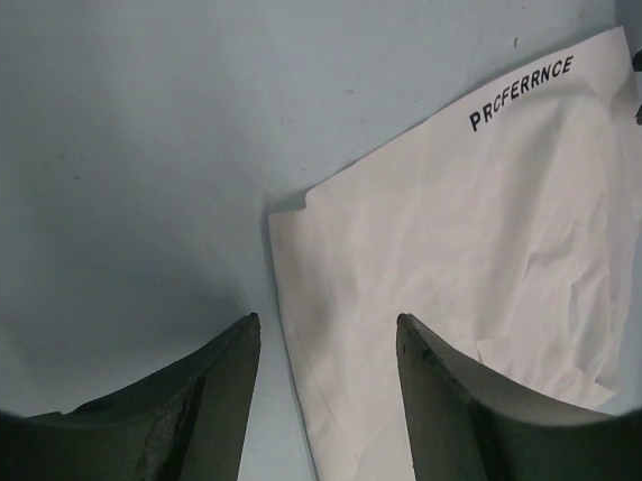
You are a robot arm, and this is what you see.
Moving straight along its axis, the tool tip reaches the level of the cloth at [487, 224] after 7 centimetres.
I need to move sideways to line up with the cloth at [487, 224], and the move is 8 centimetres right.
